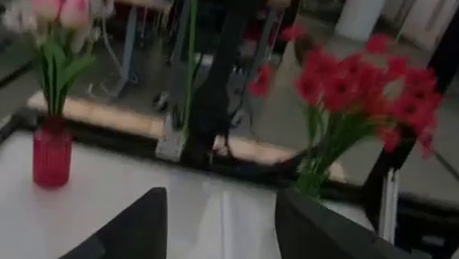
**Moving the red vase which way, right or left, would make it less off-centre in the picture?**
right

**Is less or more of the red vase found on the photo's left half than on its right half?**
more

